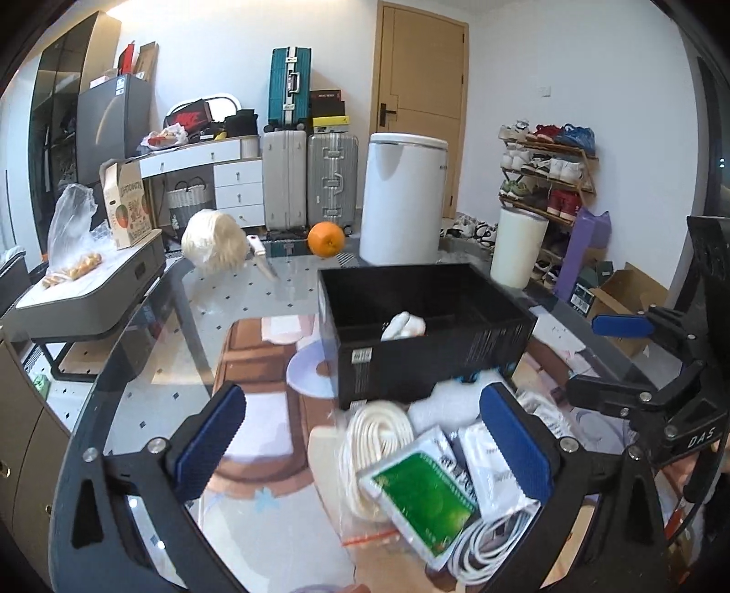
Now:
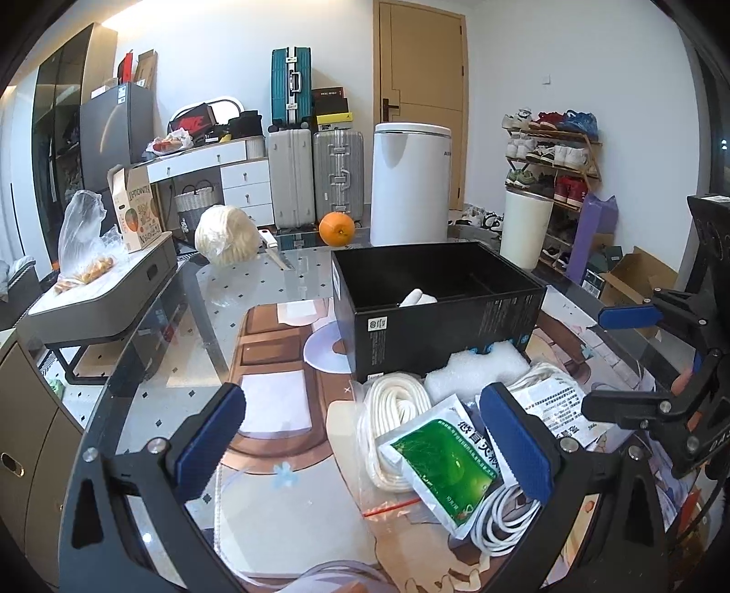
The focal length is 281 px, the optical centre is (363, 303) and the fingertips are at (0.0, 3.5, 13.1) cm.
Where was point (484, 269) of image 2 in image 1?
[474, 294]
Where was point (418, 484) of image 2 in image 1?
[397, 517]
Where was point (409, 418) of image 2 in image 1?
[391, 450]
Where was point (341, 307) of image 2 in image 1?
[326, 329]
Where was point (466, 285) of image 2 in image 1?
[455, 308]
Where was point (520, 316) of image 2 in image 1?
[509, 345]
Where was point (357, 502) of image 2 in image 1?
[336, 531]
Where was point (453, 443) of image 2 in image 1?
[433, 477]
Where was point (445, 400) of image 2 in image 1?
[428, 431]
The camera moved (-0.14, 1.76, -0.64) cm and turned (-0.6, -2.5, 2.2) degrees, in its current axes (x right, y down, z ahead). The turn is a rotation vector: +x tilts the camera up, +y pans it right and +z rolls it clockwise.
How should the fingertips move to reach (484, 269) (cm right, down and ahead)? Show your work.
Same point in image 1: (474, 294)
Lens distortion: too large to triangulate
Estimated depth ≈ 29.8 cm
Right of the camera ≈ 13.8 cm
Down from the camera ≈ -3.8 cm
From the fingertips = (right, down, depth) − fingertips = (13.8, -3.8, 29.8) − (0.0, 3.5, 13.1) = (13.8, -7.3, 16.7) cm
If I closed now, would that point be between the fingertips? no
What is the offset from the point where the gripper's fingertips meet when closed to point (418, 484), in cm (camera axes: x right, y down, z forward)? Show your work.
Same point in image 1: (397, 517)
Lens distortion: too large to triangulate
Estimated depth ≈ 12.9 cm
Right of the camera ≈ 3.0 cm
Down from the camera ≈ 10.0 cm
From the fingertips = (right, down, depth) − fingertips = (3.0, 10.0, 12.9) − (0.0, 3.5, 13.1) = (3.0, 6.5, -0.2) cm
If I closed now, would that point be between the fingertips? no
